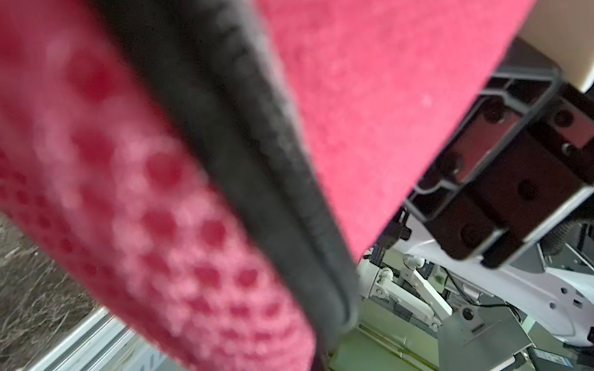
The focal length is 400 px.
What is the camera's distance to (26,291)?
0.22 meters

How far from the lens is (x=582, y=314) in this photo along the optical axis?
1.210ft

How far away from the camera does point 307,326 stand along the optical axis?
6.8cm

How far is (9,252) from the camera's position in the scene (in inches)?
7.79

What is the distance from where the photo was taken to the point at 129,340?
1.088 feet

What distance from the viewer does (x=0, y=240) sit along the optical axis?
190 millimetres

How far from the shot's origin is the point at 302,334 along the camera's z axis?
68 mm

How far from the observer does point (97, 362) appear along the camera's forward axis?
306mm
